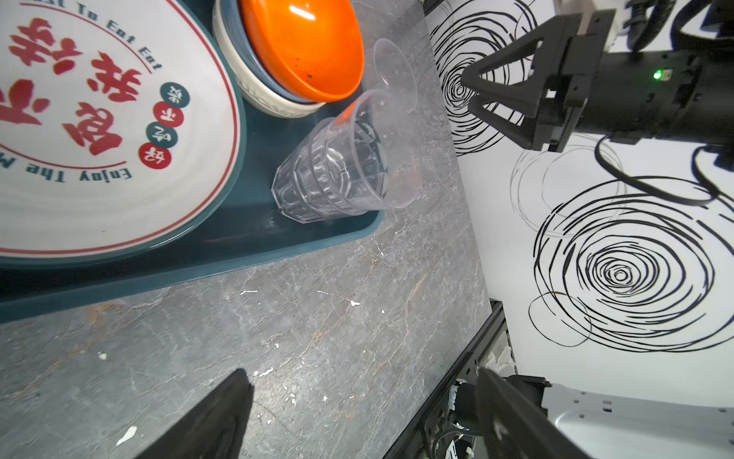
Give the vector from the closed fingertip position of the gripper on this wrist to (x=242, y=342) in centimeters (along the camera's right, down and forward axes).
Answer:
(-11.2, 4.3, 14.1)

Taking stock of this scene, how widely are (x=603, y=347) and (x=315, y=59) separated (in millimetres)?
738

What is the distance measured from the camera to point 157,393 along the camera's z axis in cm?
19.1

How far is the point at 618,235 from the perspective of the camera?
0.495 meters

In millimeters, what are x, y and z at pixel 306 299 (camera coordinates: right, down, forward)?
(-65, 69, 287)

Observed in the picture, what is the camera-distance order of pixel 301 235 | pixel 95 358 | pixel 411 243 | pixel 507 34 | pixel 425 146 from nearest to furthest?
pixel 95 358 < pixel 301 235 < pixel 411 243 < pixel 425 146 < pixel 507 34

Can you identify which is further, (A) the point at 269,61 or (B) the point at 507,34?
(B) the point at 507,34

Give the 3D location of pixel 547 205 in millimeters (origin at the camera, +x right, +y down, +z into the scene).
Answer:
(400, -57, 561)

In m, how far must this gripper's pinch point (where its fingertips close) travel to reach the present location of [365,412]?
0.275

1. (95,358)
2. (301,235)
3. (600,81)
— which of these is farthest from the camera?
(301,235)

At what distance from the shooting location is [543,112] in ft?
0.708

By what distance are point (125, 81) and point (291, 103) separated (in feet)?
0.371

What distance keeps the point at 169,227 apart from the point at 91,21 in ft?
0.453

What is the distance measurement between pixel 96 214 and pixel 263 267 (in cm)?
12.6

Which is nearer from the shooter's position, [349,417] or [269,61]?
[269,61]

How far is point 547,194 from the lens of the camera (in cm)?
55.7

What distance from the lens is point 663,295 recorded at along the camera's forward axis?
18.51 inches

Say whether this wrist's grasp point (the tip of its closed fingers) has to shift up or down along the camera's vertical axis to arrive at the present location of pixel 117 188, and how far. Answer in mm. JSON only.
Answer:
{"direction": "up", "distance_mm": 79}

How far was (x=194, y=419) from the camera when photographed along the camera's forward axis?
68 mm

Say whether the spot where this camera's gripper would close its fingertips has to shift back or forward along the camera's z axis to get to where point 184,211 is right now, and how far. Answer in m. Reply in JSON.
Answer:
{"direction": "forward", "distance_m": 0.088}

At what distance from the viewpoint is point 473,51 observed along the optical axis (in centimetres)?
60.5

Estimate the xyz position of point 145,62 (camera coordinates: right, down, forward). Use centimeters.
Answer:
(-16.1, -11.8, 18.8)

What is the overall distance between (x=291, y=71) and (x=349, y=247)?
0.203 meters

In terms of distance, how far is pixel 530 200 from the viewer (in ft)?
1.904

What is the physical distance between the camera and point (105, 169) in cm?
16.6

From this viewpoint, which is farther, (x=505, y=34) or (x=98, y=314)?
(x=505, y=34)

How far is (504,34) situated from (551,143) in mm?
470
